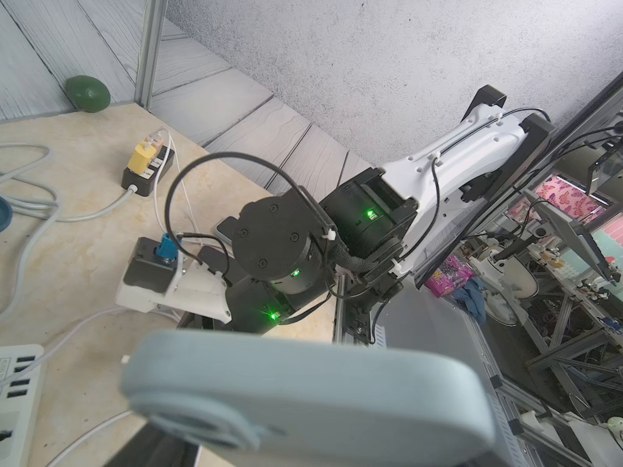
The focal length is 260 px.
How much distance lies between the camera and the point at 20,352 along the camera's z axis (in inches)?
8.81

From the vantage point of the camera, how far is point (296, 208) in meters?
0.174

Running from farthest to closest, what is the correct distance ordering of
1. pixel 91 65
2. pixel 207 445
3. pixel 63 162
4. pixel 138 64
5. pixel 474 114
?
pixel 138 64
pixel 91 65
pixel 63 162
pixel 474 114
pixel 207 445

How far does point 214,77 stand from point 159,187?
0.361m

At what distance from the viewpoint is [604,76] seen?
666mm

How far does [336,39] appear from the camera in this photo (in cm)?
67.8

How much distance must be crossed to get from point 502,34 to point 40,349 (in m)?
0.954

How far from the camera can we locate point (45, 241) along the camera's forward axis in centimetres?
32.6

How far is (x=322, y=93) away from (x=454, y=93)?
335mm

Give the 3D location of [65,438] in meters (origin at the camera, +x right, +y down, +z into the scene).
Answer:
(-0.233, 0.181, 0.224)

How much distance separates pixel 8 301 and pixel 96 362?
0.375 ft

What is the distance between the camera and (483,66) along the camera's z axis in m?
0.668

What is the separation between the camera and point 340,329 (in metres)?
0.519

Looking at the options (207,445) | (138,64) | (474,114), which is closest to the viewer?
(207,445)

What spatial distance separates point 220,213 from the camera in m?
0.564

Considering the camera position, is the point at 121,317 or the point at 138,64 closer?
the point at 121,317

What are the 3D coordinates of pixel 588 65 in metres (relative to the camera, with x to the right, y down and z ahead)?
(0.629, -0.359, 0.658)

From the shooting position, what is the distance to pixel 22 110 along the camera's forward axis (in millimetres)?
457

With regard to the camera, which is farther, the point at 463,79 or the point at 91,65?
the point at 463,79

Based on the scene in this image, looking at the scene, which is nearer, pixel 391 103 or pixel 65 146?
pixel 65 146

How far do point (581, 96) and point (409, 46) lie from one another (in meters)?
0.432

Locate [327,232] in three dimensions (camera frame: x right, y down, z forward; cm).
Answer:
(1.0, 0.0, 17.2)

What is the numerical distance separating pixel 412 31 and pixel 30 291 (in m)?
0.845
